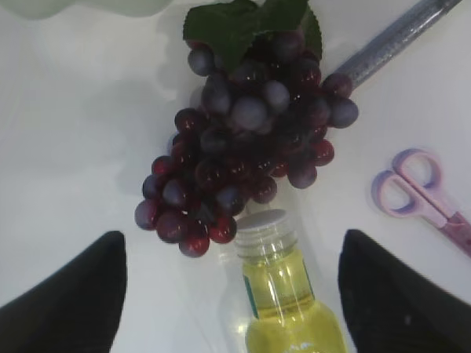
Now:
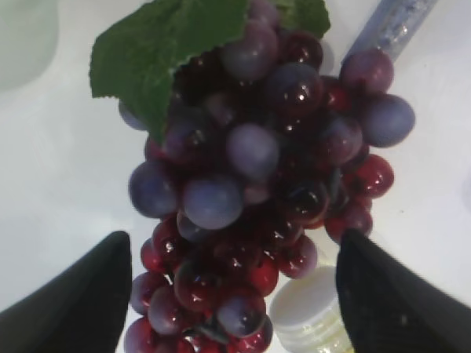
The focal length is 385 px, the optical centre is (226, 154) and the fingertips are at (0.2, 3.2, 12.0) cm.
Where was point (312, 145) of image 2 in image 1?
[302, 112]
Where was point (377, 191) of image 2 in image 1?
[323, 161]
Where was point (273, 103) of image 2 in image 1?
[293, 77]
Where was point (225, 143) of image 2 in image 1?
[262, 88]
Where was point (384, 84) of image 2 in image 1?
[346, 94]
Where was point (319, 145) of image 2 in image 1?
[307, 112]
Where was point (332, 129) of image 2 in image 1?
[317, 104]
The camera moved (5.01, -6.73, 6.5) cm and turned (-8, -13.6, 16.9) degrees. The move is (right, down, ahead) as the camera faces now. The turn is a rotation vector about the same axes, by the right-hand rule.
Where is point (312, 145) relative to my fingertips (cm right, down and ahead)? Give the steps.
Same point in image 1: (302, 112)
Lens distortion: small
Corrected for the turn = (302, 112) rotated by (8, 13.6, -16.9) degrees = (380, 14)
Parallax in y = 14 - 145 = -131 px
Pixels from centre = 14 - 154 = -140 px
Depth = (focal length * move down - pixels from centre * move ahead) / parallax = (385 * (-6.73) - (-140) * 6.5) / (-131) = (-2591.05 - (-910)) / (-131) = -1681.05 / (-131) = 12.8 cm
Right of the camera = (x - centre x) * depth / focal length = (312 - 226) * 12.8 / 385 = 2.9 cm
Down from the camera = (y - centre y) * depth / focal length = (145 - 154) * 12.8 / 385 = -0.3 cm
From the fingertips = (right, down, depth) - fingertips = (2.9, -0.3, 12.8) - (0.2, 3.2, 12.0) = (2.7, -3.5, 0.8) cm
Between the fingers? no
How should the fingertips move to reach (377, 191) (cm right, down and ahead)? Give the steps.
Same point in image 1: (323, 161)
Lens distortion: small
Corrected for the turn = (323, 161) rotated by (8, 13.6, -16.9) degrees = (418, 59)
Parallax in y = 59 - 191 = -132 px
Pixels from centre = 59 - 154 = -95 px
Depth = (focal length * move down - pixels from centre * move ahead) / parallax = (385 * (-6.73) - (-95) * 6.5) / (-132) = (-2591.05 - (-617.5)) / (-132) = -1973.55 / (-132) = 15.0 cm
Right of the camera = (x - centre x) * depth / focal length = (377 - 226) * 15.0 / 385 = 5.9 cm
Down from the camera = (y - centre y) * depth / focal length = (191 - 154) * 15.0 / 385 = 1.4 cm
From the fingertips = (right, down, depth) - fingertips = (5.9, 1.4, 15.0) - (0.2, 3.2, 12.0) = (5.7, -1.8, 3.0) cm
Between the fingers? no
